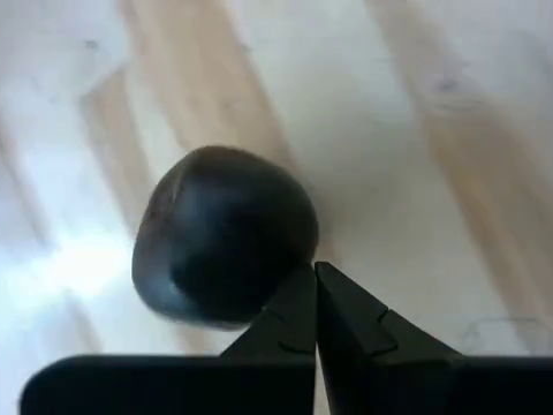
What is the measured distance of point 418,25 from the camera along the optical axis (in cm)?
11.8

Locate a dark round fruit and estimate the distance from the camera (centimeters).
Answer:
(222, 234), 10.6 centimeters

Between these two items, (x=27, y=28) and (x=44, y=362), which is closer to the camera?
(x=27, y=28)

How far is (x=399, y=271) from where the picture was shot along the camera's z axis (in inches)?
5.14

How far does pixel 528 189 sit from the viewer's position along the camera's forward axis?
0.371 ft

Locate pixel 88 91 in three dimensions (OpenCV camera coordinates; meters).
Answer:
(-0.085, -0.052, 0.168)

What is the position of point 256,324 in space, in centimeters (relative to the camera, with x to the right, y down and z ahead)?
(-0.4, 2.1, 6.8)

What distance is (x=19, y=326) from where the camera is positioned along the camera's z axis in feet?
0.683

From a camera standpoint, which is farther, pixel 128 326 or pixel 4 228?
pixel 4 228

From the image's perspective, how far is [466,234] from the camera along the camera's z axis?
0.398 feet

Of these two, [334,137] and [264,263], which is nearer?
[264,263]

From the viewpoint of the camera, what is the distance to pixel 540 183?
0.112 meters

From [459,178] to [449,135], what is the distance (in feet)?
0.046

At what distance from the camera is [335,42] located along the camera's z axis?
0.127 m

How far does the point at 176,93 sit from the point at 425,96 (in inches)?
3.73

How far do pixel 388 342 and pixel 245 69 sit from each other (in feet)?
0.368

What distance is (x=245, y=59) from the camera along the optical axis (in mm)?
139

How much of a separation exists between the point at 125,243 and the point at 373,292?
11.3 cm
